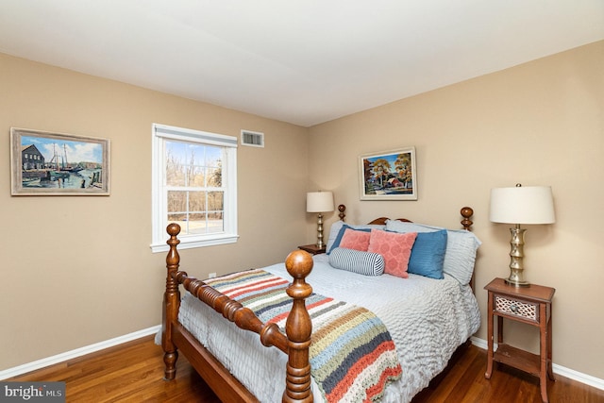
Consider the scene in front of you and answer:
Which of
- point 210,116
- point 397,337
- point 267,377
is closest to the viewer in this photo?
point 267,377

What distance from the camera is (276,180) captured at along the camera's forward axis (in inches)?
151

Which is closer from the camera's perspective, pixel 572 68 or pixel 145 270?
pixel 572 68

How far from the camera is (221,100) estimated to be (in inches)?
121

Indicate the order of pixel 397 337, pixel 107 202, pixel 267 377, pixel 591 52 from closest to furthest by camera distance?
pixel 267 377 < pixel 397 337 < pixel 591 52 < pixel 107 202

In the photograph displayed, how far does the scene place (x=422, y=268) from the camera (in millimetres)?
2273

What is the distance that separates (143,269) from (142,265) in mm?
40

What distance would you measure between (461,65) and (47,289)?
12.9 ft

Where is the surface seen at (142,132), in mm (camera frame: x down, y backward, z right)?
(-686, -2713, -1592)

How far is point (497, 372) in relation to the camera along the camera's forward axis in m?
2.14

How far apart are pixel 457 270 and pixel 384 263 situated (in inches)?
24.0

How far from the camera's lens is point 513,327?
2.32m

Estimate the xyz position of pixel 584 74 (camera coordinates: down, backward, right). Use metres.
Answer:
(-0.94, -2.01, 2.08)

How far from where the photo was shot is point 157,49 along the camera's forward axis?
6.68ft

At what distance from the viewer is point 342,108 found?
11.0 ft

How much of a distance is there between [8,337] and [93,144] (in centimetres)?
164

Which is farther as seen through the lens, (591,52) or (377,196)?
(377,196)

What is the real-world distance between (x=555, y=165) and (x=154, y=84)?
3.56 m

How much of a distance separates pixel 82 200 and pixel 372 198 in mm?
2960

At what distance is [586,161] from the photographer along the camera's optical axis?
201cm

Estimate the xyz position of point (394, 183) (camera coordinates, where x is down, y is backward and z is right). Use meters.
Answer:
(-0.21, -3.13, 1.06)

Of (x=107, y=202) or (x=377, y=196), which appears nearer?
(x=107, y=202)

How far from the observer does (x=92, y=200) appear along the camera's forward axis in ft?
8.07
